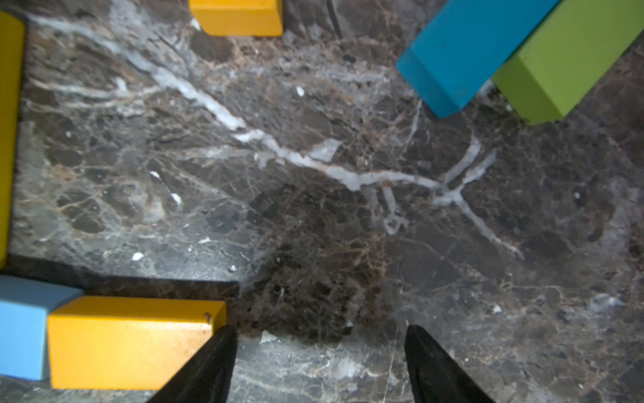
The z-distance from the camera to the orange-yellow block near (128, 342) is 86 mm.
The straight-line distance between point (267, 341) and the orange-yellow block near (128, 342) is 53 mm.
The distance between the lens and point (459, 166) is 101 mm.
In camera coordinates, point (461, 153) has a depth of 101 mm.
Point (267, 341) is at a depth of 105 mm.
